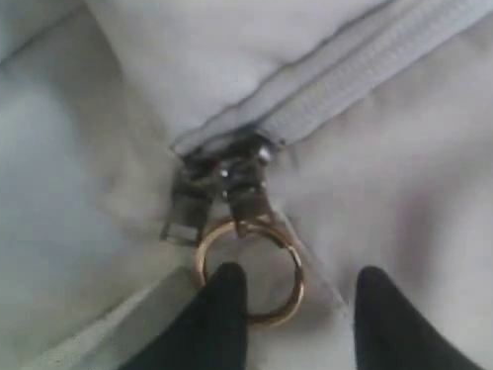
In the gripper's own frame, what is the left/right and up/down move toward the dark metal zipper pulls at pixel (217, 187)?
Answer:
Left by 2.2 cm and up by 2.1 cm.
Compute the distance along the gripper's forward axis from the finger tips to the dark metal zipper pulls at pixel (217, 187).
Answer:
About 2.4 cm.
